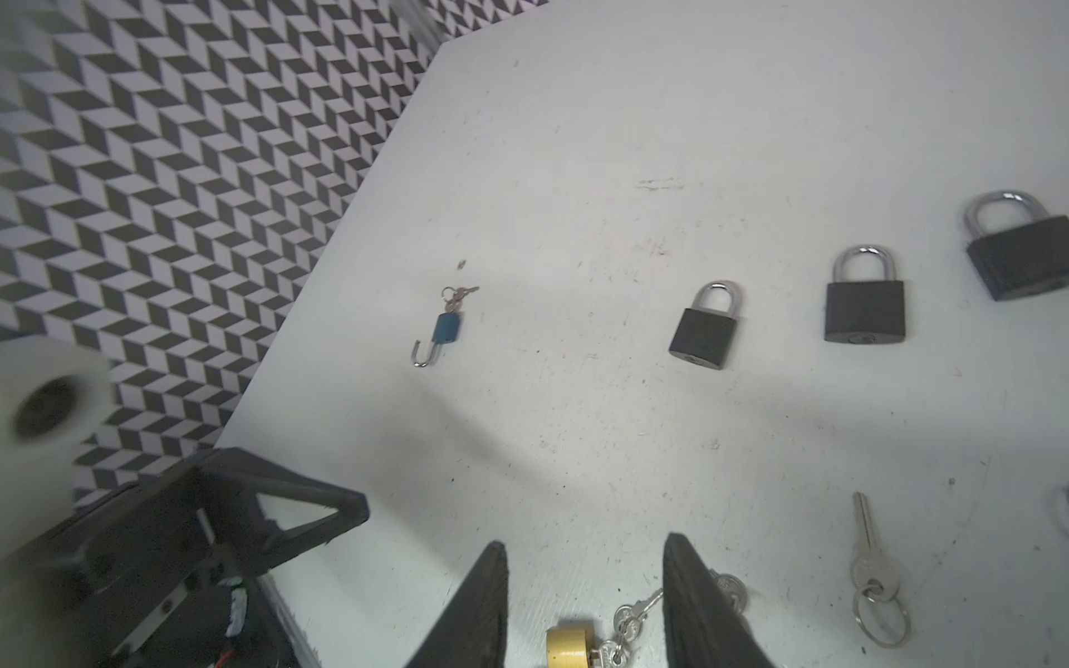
distance camera the dark padlock @ (866, 304)
Roughly is fine. 19 centimetres
Checking: how far is the black padlock @ (703, 332) from my camera right now? Roughly is fine. 22 centimetres
How much is the width of the black padlock @ (703, 332)? Roughly is fine. 3 centimetres
Between the dark padlock @ (866, 304) and the black padlock @ (703, 332), how far is it? Roughly is fine. 8 centimetres
